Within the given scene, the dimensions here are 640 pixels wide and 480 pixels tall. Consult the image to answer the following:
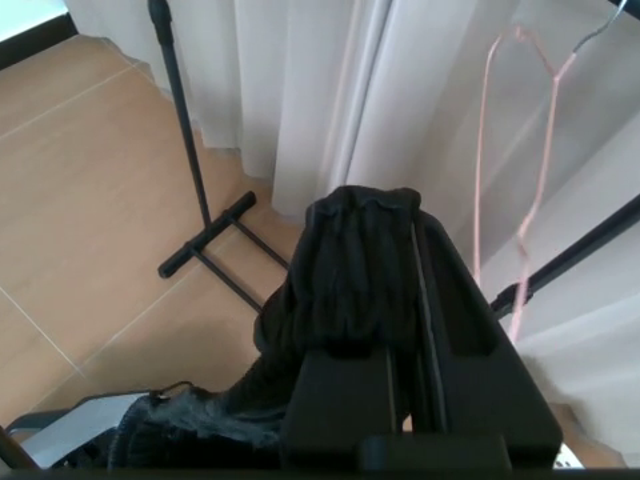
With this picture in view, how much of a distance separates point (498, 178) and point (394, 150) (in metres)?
0.250

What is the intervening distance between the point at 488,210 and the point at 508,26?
438 mm

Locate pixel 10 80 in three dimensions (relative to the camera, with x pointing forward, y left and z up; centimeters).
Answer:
(165.5, 113.8, 58.7)

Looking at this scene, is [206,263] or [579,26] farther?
[206,263]

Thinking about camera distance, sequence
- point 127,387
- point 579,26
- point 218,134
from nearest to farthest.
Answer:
point 579,26 < point 127,387 < point 218,134

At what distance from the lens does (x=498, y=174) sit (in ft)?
3.017

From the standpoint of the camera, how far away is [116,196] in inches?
57.86

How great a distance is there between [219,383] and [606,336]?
983 millimetres

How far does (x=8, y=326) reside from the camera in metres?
1.214

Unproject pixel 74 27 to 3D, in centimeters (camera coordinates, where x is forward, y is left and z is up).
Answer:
(181.3, 100.1, 86.9)

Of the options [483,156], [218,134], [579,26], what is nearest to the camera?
[579,26]

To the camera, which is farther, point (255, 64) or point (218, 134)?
point (218, 134)

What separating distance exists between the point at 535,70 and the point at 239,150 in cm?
115.7

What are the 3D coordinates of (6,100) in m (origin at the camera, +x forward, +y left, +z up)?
(1.604, 1.116, 0.497)

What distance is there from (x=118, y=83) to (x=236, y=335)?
3.674 ft

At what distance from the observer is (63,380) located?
116.2 centimetres

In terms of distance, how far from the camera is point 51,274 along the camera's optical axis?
1301mm

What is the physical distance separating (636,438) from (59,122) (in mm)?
2073

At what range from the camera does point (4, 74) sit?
1665mm

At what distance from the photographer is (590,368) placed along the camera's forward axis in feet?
3.278

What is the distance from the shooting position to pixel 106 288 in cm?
130.5

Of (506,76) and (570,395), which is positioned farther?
(570,395)

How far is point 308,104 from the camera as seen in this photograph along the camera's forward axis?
1101mm
